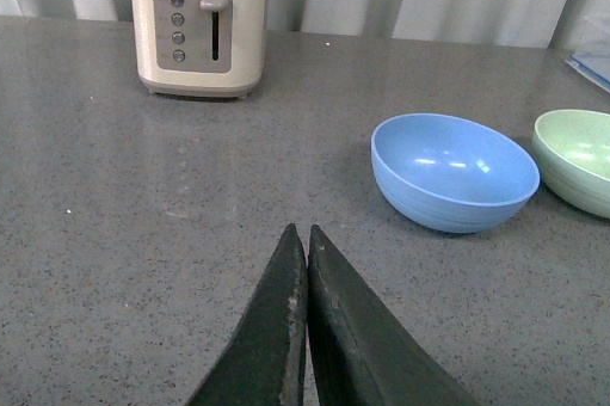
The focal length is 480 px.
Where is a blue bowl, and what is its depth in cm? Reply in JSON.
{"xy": [454, 171], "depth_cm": 44.2}
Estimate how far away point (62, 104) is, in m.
0.56
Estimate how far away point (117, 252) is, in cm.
35.8
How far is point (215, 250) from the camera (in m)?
0.36
